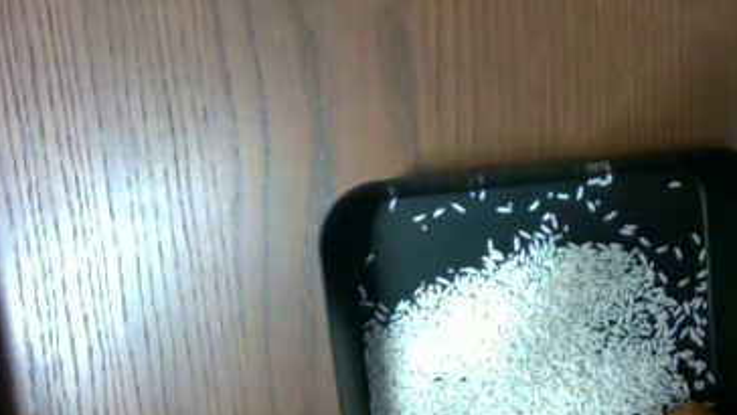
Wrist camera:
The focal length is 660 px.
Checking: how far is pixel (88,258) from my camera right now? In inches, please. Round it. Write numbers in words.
twelve inches

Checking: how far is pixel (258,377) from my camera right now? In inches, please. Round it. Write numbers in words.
twelve inches

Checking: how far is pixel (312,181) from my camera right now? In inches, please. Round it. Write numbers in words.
twelve inches

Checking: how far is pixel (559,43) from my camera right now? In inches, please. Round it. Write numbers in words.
eleven inches

